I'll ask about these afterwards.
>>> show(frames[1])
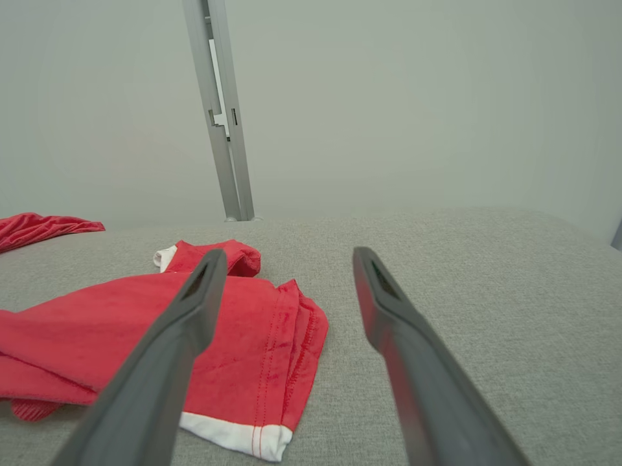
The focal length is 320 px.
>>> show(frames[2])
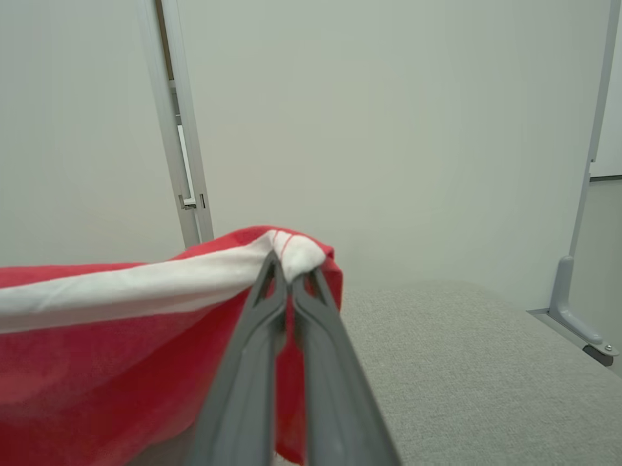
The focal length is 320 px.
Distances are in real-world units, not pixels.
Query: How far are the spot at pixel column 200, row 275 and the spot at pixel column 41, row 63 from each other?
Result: About 0.857 m, straight-line.
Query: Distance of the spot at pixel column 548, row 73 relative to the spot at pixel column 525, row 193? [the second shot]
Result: I'd say 0.281 m.
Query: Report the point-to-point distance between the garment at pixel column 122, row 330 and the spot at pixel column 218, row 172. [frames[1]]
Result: Estimated: 0.597 m.
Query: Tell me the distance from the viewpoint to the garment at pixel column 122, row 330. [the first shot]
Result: That's 0.216 m.
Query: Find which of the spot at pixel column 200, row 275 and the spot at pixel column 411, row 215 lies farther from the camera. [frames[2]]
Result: It would be the spot at pixel column 411, row 215.
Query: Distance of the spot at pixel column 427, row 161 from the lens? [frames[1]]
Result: The depth is 0.758 m.
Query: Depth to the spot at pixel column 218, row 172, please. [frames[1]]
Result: I'd say 0.764 m.
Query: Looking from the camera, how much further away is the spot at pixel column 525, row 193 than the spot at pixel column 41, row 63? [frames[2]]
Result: Estimated 0.229 m.
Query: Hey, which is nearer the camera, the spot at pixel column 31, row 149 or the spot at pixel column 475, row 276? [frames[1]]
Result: The nearer one is the spot at pixel column 475, row 276.
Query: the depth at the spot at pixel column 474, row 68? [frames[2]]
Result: About 0.745 m.
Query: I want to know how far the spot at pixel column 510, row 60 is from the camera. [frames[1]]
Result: It's about 0.667 m away.
